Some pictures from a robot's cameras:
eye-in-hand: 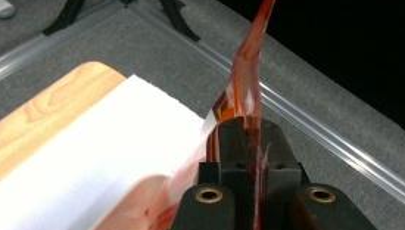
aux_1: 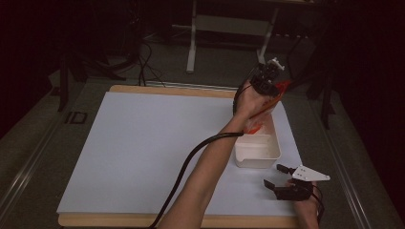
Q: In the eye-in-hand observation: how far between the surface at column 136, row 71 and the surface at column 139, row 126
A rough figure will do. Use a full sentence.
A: Measured point to point, the surface at column 136, row 71 and the surface at column 139, row 126 are 893 mm apart.
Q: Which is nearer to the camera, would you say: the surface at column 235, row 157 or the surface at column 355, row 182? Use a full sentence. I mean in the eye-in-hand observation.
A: Comparing the surface at column 235, row 157 and the surface at column 355, row 182, the smaller distance from the camera belongs to the surface at column 235, row 157.
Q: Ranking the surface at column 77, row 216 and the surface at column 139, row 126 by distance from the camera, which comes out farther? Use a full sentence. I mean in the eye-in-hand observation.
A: Of the surface at column 77, row 216 and the surface at column 139, row 126, the one sitting further away is the surface at column 139, row 126.
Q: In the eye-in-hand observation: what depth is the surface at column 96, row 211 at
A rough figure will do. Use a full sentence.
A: The surface at column 96, row 211 has a depth from the camera of 298 mm.
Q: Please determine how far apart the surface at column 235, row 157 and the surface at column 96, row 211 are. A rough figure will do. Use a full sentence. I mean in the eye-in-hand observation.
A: The Euclidean distance from the surface at column 235, row 157 to the surface at column 96, row 211 measures 247 mm.
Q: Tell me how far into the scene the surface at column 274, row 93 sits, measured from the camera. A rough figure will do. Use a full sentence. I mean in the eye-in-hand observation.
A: Judging by eye, the surface at column 274, row 93 is 1253 mm from the camera.
